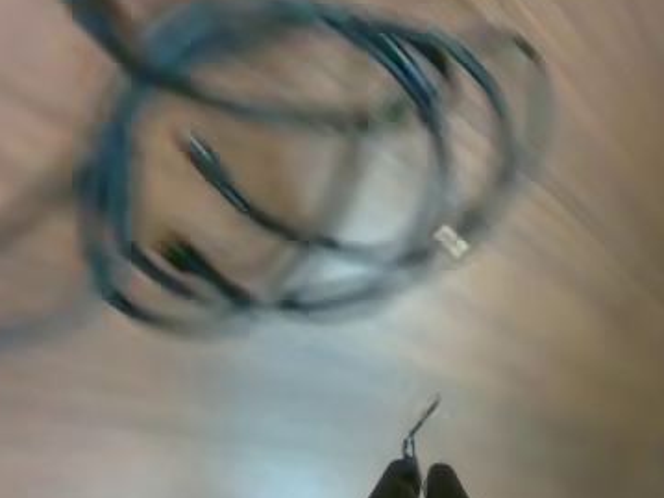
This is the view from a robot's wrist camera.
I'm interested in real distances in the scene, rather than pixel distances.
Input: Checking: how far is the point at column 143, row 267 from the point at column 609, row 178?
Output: Around 33.7 cm.
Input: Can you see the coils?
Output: Yes
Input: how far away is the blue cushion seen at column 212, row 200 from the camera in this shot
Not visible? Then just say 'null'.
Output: null
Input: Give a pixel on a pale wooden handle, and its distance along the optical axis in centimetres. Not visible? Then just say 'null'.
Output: null
